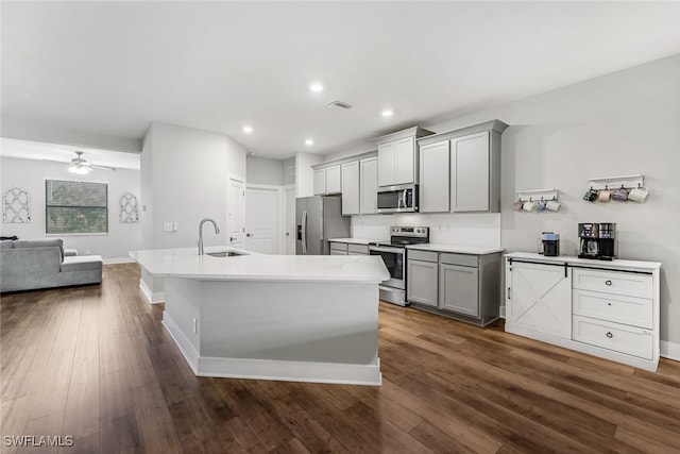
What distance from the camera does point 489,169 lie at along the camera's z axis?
3570mm

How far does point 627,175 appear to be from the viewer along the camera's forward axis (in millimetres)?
2854

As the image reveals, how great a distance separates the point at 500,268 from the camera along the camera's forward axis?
375 cm

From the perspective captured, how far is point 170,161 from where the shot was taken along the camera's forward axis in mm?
4488

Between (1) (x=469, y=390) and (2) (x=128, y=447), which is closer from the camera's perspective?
(2) (x=128, y=447)

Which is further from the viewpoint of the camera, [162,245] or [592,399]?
[162,245]

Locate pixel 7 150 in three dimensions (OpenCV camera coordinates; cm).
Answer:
(-701, -162, 632)

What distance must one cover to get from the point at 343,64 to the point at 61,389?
11.1 feet

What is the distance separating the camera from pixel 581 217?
3137 millimetres

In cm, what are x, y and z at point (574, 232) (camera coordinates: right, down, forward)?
(249, 6, 319)

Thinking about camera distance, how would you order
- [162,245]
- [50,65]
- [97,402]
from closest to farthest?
[97,402] → [50,65] → [162,245]

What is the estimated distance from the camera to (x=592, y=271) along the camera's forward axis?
2742mm

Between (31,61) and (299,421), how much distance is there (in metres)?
3.73

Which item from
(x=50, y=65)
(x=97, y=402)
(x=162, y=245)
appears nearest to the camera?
(x=97, y=402)

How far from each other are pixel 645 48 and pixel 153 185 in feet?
18.6

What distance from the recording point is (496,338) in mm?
3125

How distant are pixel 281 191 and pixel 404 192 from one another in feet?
11.1

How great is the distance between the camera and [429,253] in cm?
389

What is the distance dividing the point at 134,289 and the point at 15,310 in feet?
4.82

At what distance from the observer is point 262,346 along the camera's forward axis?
90.7 inches

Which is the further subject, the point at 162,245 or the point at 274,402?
the point at 162,245

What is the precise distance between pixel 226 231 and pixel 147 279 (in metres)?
1.46

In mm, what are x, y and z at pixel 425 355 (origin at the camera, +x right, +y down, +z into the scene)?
(779, 1171, 2727)
